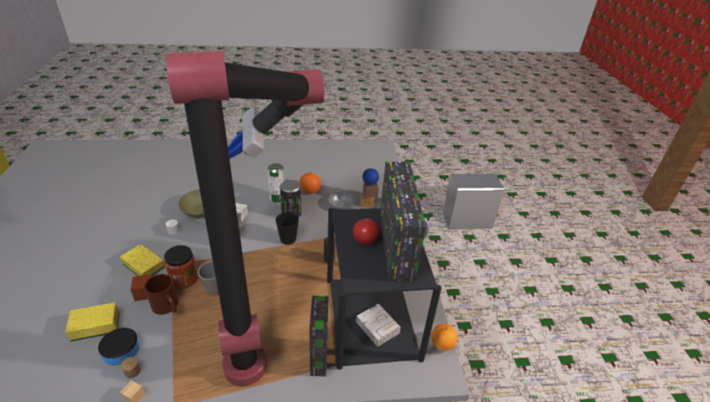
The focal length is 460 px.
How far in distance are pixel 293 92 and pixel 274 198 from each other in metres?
0.683

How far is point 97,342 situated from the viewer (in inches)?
43.80

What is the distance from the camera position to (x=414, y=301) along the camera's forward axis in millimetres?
1265

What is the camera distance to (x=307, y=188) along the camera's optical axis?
158.9cm

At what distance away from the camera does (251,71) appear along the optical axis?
2.618ft

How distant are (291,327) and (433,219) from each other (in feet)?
6.129

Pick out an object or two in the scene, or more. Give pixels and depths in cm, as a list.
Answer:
- cylinder (131,368): 102.9 cm
- cube (132,392): 98.5 cm
- can (290,197): 144.9 cm

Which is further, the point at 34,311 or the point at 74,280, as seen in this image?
the point at 74,280

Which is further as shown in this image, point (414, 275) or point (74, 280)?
point (74, 280)

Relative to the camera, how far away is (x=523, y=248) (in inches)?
107.86

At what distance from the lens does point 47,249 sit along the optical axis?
53.29 inches

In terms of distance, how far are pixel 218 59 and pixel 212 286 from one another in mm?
705

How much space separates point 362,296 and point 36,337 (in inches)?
32.12

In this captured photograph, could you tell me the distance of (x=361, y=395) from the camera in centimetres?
103.8

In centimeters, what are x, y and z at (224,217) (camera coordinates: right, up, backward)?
(-23.2, -2.9, -81.4)

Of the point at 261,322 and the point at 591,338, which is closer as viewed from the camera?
the point at 261,322

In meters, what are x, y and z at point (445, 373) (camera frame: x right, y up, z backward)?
(0.215, -0.413, -1.092)

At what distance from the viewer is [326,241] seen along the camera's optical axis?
52.21 inches
